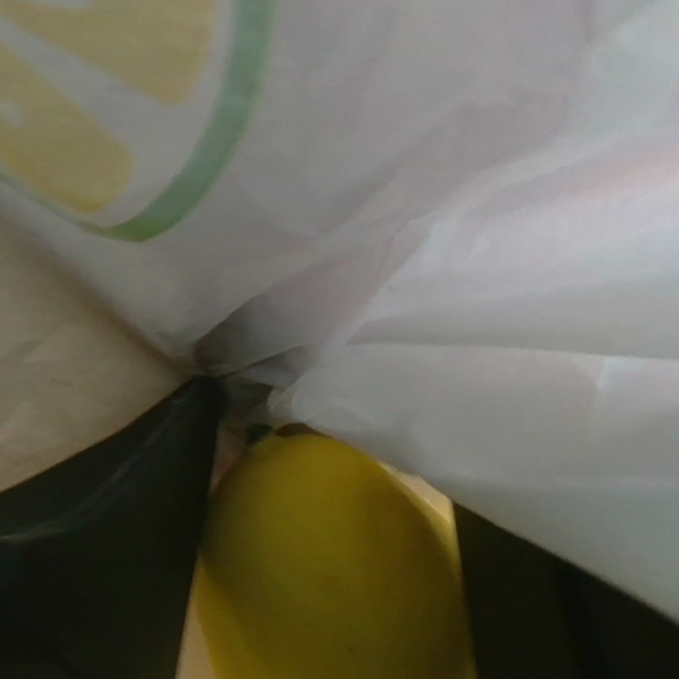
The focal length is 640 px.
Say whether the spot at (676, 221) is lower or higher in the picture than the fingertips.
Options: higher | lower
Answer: higher
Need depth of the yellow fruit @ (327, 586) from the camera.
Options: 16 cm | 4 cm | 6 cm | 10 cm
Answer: 10 cm
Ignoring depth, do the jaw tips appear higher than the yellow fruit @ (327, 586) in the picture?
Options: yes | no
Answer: yes
